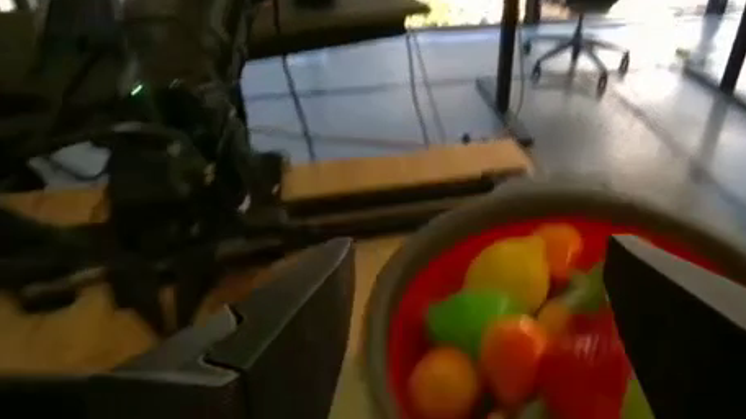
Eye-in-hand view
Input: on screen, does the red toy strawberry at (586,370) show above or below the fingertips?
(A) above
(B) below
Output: (B)
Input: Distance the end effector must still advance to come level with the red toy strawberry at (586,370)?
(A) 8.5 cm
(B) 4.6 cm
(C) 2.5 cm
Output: (B)
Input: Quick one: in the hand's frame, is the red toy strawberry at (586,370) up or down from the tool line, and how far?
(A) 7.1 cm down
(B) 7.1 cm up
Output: (A)
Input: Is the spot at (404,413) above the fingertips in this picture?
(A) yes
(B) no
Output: (B)
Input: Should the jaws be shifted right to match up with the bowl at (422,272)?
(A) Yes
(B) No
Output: (B)
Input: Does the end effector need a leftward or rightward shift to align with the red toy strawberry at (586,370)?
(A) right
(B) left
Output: (A)
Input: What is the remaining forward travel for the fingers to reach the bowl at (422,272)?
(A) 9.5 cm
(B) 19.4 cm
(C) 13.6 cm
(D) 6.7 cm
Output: (C)
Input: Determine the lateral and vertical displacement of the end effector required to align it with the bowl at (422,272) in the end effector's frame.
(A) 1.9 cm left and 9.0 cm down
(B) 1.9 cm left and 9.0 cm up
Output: (A)
